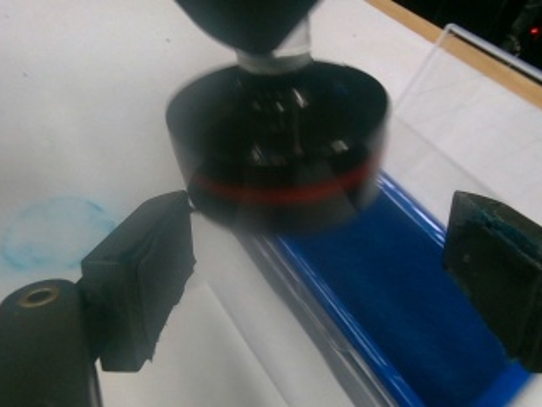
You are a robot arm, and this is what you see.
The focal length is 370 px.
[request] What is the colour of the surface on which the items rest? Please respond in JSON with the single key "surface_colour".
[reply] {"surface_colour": "white"}
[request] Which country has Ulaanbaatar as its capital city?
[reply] Ulaanbaatar is the capital city of Mongolia.
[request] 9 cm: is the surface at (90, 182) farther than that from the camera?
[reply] Yes.
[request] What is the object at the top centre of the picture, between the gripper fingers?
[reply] It is a round, glossy black object with a red band, resembling a hand stamp.
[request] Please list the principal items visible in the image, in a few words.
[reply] Black stamp-like object, blue ink pad, clear lid, gripper fingers
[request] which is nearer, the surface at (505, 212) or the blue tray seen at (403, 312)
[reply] The surface at (505, 212).
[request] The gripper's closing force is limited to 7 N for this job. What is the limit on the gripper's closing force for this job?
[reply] The gripper's closing force is limited to 7 N.
